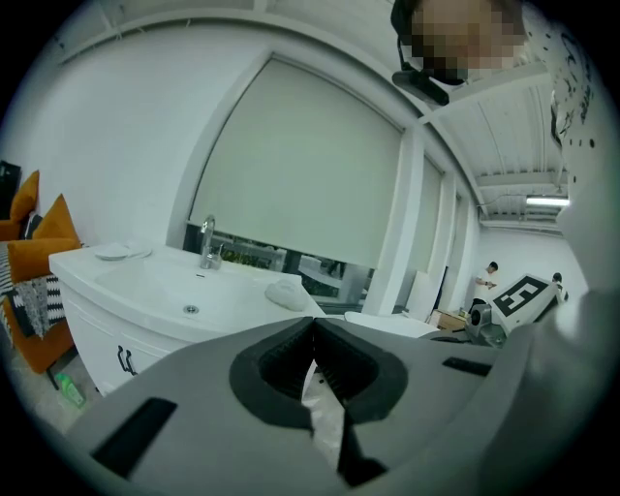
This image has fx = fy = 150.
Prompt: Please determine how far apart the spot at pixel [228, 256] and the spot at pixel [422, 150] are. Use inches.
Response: Straight line: 94.4 in.

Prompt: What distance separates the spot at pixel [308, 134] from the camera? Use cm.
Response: 92.0 cm, roughly.

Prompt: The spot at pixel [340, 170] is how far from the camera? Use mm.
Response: Estimated at 1047 mm.

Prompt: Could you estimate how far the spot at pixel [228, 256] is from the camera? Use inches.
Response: Close to 56.1 in.

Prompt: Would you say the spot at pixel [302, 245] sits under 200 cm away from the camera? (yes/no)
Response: Yes

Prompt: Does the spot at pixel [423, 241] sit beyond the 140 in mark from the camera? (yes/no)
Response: No

